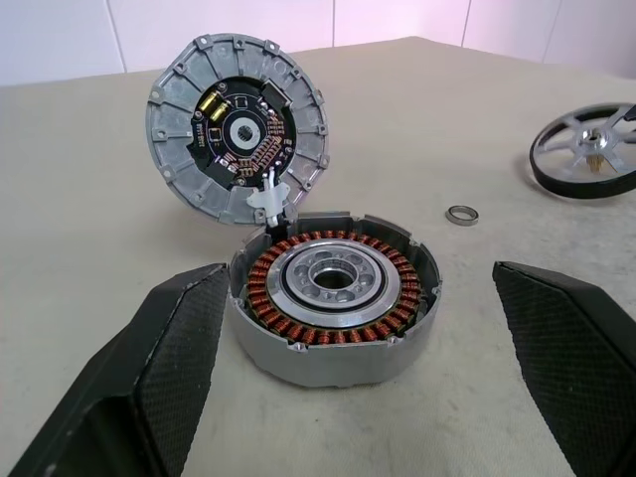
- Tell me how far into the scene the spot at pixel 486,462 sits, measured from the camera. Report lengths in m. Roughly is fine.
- approx. 0.10m
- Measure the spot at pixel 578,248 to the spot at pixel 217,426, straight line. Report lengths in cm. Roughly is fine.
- approx. 18cm
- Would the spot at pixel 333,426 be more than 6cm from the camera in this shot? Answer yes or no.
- yes
